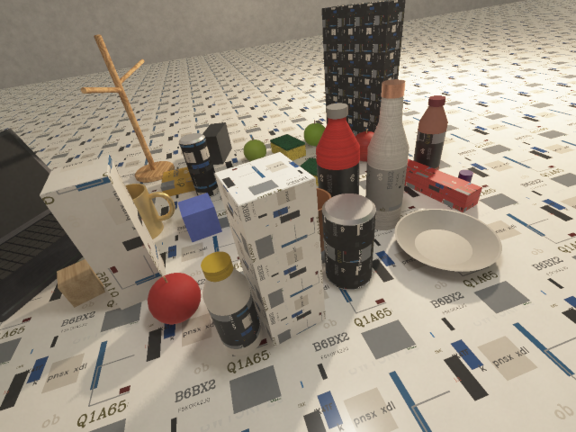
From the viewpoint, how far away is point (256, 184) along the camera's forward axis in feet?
0.856

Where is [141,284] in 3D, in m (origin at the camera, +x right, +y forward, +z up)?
(-0.210, 0.426, -0.099)

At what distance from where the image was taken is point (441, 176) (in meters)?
0.554

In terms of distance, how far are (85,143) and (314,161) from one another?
0.920 metres

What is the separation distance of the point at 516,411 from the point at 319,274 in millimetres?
221

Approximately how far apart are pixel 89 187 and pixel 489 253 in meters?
0.520

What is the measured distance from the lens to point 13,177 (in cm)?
63.1

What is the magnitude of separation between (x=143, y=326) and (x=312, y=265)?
0.855 feet

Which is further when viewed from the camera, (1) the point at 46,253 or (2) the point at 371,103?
(2) the point at 371,103

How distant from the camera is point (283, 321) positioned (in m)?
0.341

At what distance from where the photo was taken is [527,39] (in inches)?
66.69

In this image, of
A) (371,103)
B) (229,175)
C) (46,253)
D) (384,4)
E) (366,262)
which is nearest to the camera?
(229,175)

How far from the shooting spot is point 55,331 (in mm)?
415

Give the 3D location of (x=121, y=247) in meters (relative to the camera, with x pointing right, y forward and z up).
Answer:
(-0.217, 0.385, -0.042)

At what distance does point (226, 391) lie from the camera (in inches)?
12.70

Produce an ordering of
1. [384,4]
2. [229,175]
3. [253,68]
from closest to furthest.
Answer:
[229,175] < [384,4] < [253,68]

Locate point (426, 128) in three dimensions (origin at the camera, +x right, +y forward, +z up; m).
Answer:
(0.271, 0.581, 0.172)

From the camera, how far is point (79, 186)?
0.329 meters

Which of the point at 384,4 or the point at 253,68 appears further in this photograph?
the point at 253,68

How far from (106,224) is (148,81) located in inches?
81.76

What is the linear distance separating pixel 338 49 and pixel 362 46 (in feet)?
0.233

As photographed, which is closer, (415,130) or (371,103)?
(371,103)

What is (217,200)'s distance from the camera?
65.3 centimetres
